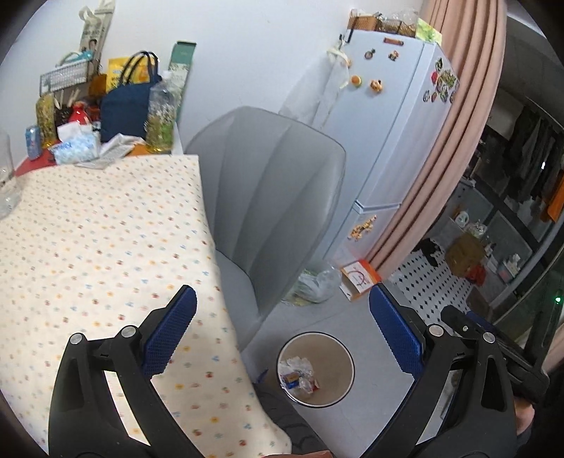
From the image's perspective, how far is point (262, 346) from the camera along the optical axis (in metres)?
0.90

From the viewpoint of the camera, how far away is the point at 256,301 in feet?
1.99

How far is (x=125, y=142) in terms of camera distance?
48.6 centimetres

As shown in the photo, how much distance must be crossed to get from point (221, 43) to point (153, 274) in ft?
3.13

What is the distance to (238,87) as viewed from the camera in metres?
0.85

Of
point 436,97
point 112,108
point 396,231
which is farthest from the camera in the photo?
point 396,231

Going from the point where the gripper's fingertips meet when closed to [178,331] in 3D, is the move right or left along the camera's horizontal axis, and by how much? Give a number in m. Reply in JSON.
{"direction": "left", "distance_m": 0.049}

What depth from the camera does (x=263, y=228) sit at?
592 millimetres

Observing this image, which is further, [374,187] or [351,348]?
[351,348]

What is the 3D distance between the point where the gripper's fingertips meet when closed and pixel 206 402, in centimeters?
16.9

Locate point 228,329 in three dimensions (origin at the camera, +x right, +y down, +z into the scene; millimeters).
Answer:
(-65, 128, 242)

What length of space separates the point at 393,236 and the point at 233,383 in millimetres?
1330

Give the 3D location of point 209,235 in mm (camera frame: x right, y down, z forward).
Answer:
(-127, 17, 369)

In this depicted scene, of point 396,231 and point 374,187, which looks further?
point 396,231

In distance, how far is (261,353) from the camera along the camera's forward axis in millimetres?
871

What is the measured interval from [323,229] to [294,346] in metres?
0.41

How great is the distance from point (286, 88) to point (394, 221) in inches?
40.04

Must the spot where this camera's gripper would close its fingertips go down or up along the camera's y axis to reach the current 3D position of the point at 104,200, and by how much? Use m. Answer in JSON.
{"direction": "up", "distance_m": 0.083}

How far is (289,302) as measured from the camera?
44.42 inches

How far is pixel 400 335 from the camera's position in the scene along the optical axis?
0.07m

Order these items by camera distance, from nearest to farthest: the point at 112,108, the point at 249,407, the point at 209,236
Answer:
the point at 249,407 < the point at 209,236 < the point at 112,108

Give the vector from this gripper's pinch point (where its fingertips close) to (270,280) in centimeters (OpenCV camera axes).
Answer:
(-3.0, 11.1, 43.2)

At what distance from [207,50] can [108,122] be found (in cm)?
54.2

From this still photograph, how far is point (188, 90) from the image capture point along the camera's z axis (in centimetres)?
75.6

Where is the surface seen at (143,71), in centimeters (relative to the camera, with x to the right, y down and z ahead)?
(-47.4, -53.0, 48.5)

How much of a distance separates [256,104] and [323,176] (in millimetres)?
729

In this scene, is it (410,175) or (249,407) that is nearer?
(249,407)
